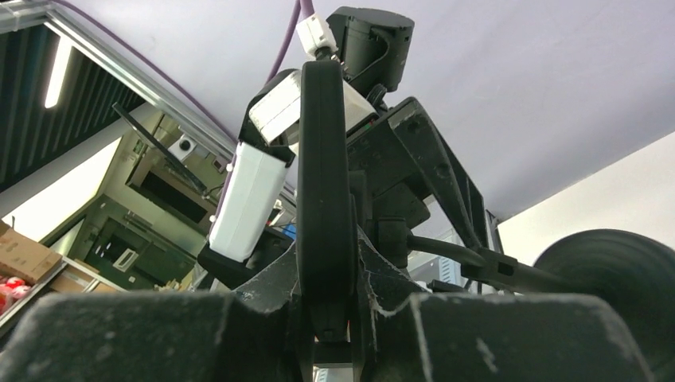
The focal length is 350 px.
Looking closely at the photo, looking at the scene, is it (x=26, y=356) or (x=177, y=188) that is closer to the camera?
(x=26, y=356)

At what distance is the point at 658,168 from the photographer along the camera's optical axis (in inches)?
19.48

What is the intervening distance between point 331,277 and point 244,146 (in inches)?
10.60

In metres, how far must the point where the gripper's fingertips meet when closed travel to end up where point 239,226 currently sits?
0.275

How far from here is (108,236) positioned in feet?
14.672

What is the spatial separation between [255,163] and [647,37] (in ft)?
1.930

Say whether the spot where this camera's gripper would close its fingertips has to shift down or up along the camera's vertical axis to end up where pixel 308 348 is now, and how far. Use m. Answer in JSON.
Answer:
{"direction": "down", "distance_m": 0.023}

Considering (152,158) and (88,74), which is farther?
(152,158)

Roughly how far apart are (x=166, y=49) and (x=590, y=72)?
0.739 metres

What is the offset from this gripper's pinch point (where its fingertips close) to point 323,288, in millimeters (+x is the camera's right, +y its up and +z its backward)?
(-1, -7, 64)

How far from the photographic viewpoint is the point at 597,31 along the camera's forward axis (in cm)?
50.4

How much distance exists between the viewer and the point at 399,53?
26.4 cm

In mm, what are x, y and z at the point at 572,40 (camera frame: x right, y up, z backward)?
(359, 230, -516)

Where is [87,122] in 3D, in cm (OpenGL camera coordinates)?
(-275.6, 78.0, -379.3)

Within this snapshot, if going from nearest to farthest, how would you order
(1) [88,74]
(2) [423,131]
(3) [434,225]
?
(2) [423,131], (3) [434,225], (1) [88,74]

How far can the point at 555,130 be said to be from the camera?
1.984ft

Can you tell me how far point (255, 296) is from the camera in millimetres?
74

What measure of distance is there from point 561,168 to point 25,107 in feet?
12.435

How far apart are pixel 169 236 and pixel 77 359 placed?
5.326 meters

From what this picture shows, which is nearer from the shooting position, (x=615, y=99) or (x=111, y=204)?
(x=615, y=99)

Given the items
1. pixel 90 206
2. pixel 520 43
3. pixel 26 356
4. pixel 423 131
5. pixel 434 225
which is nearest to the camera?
pixel 26 356

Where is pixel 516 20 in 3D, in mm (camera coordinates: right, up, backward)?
(273, 260, -515)

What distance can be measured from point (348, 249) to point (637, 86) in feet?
2.224

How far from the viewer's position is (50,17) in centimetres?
61.8

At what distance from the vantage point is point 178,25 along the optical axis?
0.617 meters

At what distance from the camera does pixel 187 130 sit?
71.6 centimetres

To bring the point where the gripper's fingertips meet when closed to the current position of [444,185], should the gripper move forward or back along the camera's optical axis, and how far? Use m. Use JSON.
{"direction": "forward", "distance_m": 0.058}
